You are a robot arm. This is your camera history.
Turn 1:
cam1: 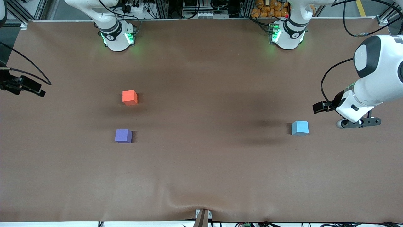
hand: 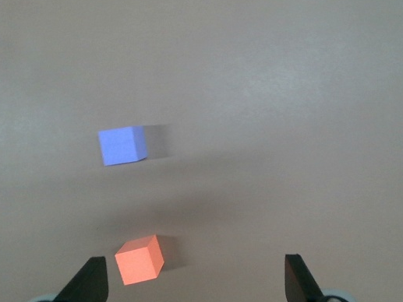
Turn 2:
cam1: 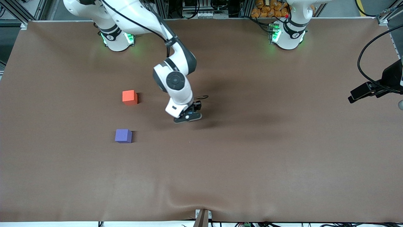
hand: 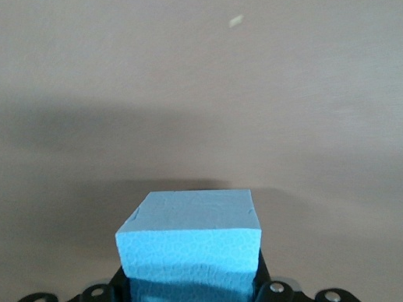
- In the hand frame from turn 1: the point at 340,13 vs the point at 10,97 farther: The point at 10,97
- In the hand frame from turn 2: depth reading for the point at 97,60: 20.8 cm
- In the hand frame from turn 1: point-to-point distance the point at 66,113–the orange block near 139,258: 30.4 cm
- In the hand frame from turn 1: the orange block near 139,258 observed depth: 54.0 cm
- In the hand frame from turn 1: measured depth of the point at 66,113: 58.7 cm
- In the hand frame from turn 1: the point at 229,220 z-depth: 57.8 cm
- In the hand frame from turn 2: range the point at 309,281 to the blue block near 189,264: 13.4 cm
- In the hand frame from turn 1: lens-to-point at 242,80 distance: 54.6 cm
